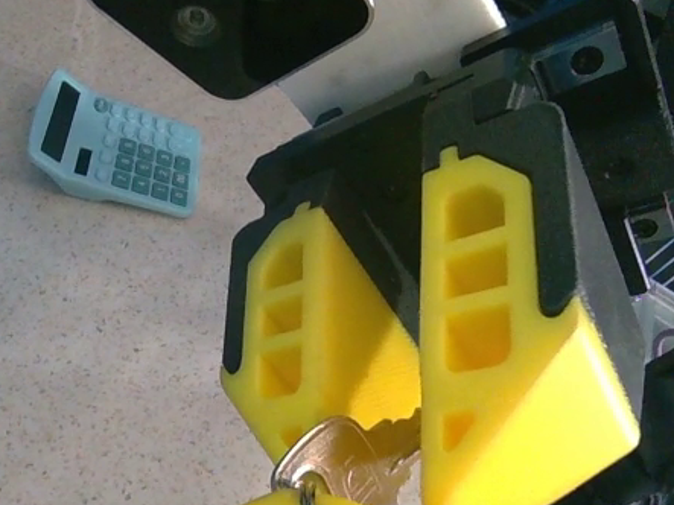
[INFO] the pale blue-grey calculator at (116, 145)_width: 15 cm.
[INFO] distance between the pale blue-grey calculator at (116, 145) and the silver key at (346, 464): 48 cm.
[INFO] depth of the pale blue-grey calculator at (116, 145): 53 cm.
